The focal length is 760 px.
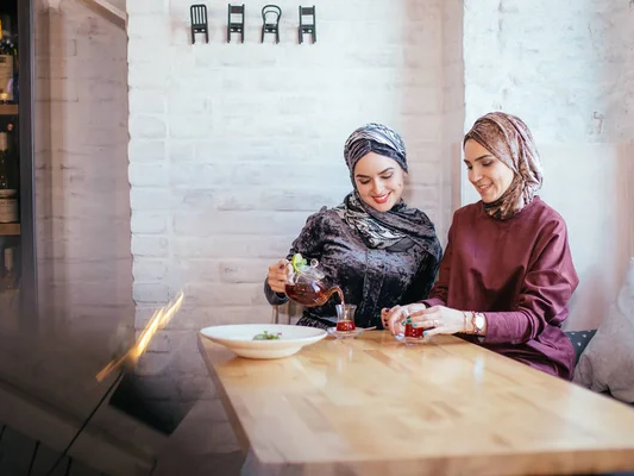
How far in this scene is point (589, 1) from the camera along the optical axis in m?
2.61

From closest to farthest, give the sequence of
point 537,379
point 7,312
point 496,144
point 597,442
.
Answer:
1. point 597,442
2. point 537,379
3. point 496,144
4. point 7,312

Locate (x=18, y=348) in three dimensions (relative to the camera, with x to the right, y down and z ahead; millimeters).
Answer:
(-1117, 412, 2821)

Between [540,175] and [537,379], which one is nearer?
[537,379]

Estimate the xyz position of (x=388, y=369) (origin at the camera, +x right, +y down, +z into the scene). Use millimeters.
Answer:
(149, 274, 1578)

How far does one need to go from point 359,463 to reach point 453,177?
1.84m

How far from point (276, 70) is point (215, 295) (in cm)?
83

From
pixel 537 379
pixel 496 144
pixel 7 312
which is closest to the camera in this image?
pixel 537 379

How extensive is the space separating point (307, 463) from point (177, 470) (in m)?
2.07

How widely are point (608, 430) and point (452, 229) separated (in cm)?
126

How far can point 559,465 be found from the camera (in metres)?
1.00

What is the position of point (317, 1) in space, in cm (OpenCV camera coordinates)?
(0, -85, 273)

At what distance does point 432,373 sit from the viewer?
153 cm

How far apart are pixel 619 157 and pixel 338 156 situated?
96 centimetres

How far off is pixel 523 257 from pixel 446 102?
91cm

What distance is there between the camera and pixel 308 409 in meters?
1.22

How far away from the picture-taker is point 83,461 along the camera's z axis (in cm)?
279

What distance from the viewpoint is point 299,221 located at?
273 cm

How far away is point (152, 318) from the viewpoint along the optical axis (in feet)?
8.79

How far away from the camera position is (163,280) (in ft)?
8.80

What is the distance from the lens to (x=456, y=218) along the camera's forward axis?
2.31 metres

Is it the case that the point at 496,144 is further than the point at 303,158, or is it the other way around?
the point at 303,158
